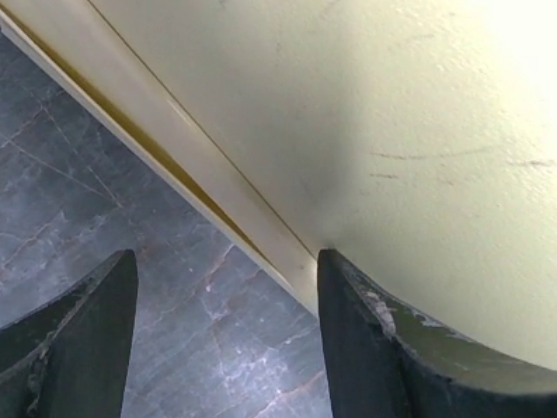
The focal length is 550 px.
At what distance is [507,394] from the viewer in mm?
49

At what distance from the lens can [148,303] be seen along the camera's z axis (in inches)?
11.00

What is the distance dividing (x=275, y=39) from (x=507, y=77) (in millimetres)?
44

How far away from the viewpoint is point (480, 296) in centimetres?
13.3

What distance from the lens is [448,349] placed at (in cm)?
8.4

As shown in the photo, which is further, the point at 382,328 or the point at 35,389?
the point at 382,328

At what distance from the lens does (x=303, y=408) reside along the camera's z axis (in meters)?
0.323

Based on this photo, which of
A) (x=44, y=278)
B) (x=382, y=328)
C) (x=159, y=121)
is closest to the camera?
(x=382, y=328)

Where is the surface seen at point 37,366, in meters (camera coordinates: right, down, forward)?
(-0.033, 0.022, 0.073)

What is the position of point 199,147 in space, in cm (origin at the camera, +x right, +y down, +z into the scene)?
(-2.3, -1.8, 15.7)

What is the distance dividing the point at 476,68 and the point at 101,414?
0.307 ft

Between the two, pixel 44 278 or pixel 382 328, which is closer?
pixel 382 328

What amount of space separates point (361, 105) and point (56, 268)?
0.200 meters

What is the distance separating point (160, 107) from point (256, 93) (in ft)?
0.132

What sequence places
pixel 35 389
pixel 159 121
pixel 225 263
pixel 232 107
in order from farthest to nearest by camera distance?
pixel 225 263
pixel 159 121
pixel 232 107
pixel 35 389

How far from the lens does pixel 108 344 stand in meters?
0.111

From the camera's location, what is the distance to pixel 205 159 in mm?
159

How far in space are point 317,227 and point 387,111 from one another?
5.1cm

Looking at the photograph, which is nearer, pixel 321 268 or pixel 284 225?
pixel 321 268

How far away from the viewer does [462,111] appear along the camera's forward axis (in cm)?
9.9

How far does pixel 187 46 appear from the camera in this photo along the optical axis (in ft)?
0.413

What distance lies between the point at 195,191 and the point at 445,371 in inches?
4.64

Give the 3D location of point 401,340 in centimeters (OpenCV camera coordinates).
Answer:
(1.9, 2.0, 8.7)
